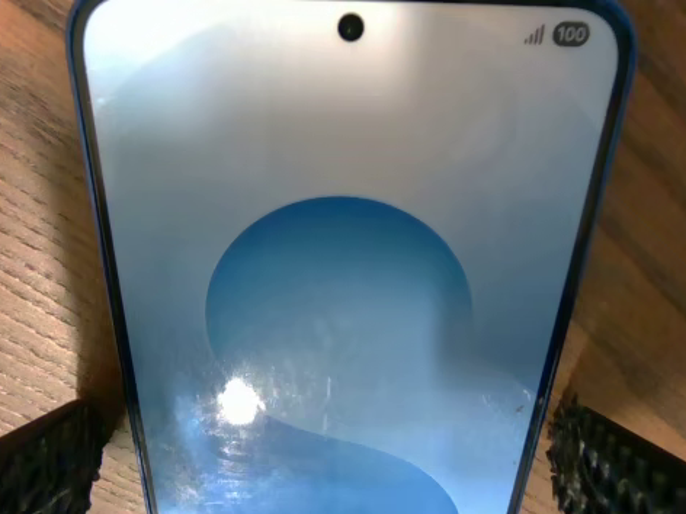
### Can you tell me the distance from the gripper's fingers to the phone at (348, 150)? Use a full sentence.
The Euclidean distance from the gripper fingertips to the phone at (348, 150) is 0.057 meters.

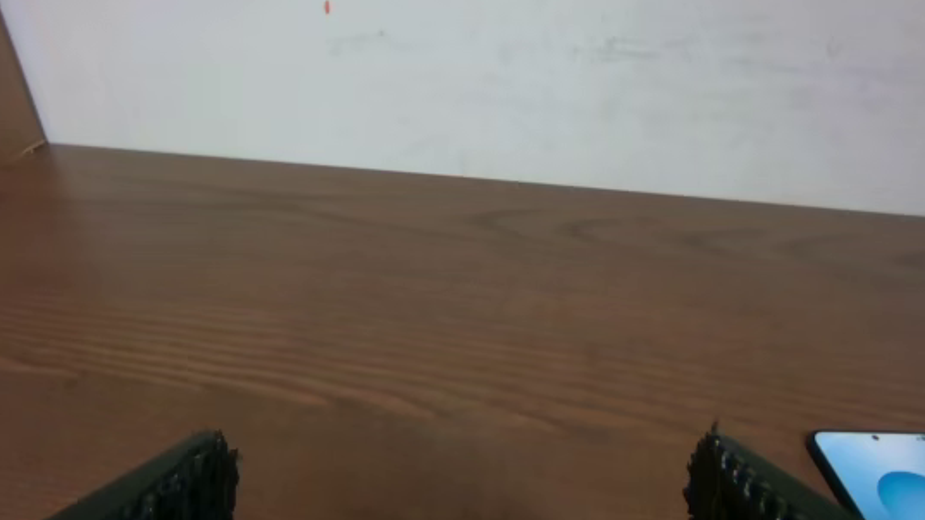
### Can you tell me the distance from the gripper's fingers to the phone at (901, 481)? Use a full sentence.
The Euclidean distance from the gripper fingertips to the phone at (901, 481) is 0.305 meters.

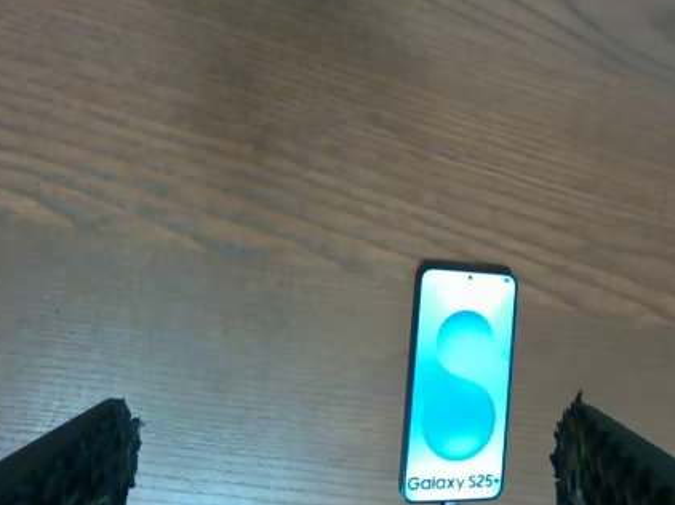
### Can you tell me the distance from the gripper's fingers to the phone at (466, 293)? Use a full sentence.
The Euclidean distance from the gripper fingertips to the phone at (466, 293) is 0.271 meters.

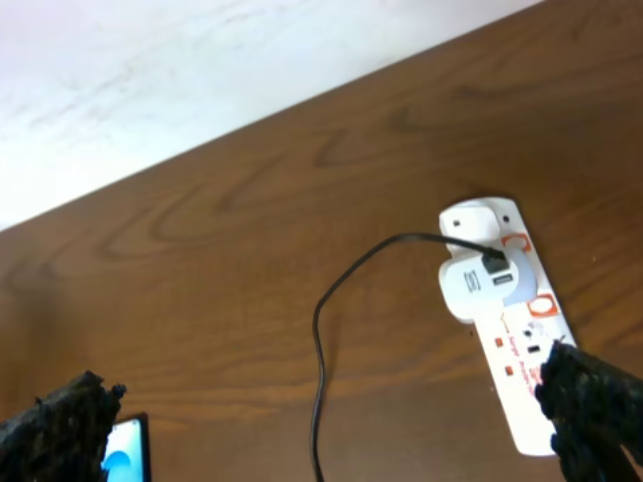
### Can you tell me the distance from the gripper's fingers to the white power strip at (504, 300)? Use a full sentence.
The Euclidean distance from the gripper fingertips to the white power strip at (504, 300) is 0.272 meters.

